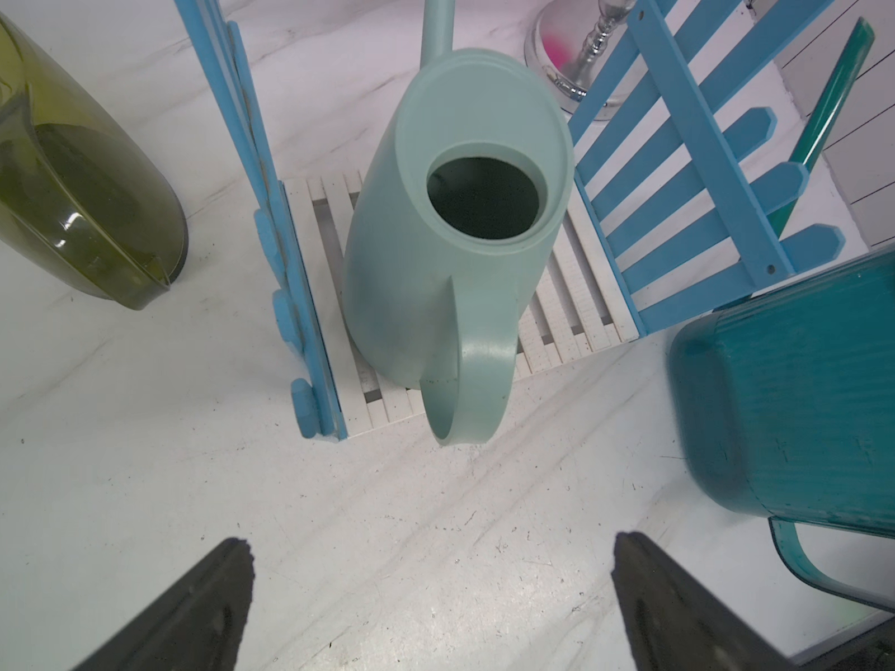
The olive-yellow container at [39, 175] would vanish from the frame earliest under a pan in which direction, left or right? right
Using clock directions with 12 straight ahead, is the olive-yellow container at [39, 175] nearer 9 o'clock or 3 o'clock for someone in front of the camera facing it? 3 o'clock
